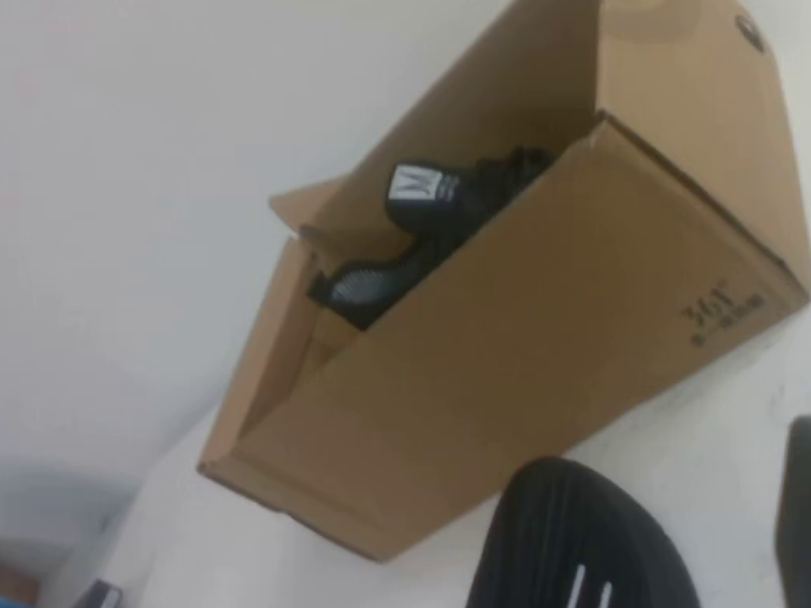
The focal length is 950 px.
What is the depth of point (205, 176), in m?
0.89
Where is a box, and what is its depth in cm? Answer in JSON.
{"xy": [546, 327], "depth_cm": 41.4}
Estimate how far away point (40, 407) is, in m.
1.13
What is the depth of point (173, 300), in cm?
100.3
